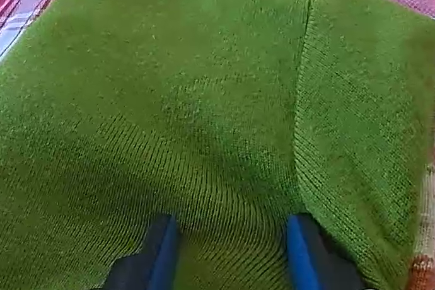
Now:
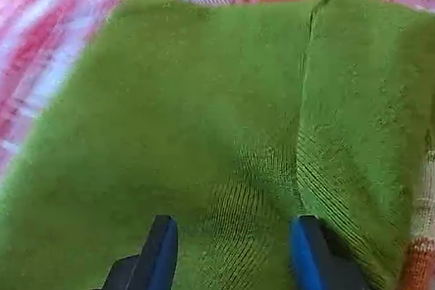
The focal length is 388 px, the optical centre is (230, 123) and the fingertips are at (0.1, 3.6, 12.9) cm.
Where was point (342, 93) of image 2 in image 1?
[345, 93]
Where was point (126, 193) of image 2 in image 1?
[89, 177]
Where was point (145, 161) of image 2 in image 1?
[114, 145]
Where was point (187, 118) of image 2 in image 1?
[165, 101]
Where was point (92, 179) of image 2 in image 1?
[49, 159]
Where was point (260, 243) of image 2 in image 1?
[248, 241]
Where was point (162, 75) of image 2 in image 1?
[136, 49]
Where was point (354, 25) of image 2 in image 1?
[357, 19]
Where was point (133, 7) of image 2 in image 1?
out of view
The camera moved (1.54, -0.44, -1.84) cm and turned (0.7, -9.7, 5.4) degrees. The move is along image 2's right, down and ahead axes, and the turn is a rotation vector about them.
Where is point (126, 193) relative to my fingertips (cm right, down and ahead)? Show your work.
Match in image 1: (89, 177)
Lens distortion: too large to triangulate
Depth ≈ 16.0 cm
Right of the camera ≈ -4.5 cm
Down from the camera ≈ 3.0 cm
From the fingertips = (right, down, depth) - fingertips = (-4.5, 3.0, 16.0) - (0.1, 3.6, 12.9) = (-4.6, -0.6, 3.1) cm
Between the fingers? no
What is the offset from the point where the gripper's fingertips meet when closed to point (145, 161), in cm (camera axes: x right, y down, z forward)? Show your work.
Match in image 1: (114, 145)
Lens distortion: too large to triangulate
Depth ≈ 16.5 cm
Right of the camera = (x - centre x) × depth / focal length = (145 - 230) × 16.5 / 388 = -3.6 cm
Down from the camera = (y - centre y) × depth / focal length = (161 - 123) × 16.5 / 388 = 1.6 cm
From the fingertips = (right, down, depth) - fingertips = (-3.6, 1.6, 16.5) - (0.1, 3.6, 12.9) = (-3.7, -2.0, 3.6) cm
Between the fingers? no
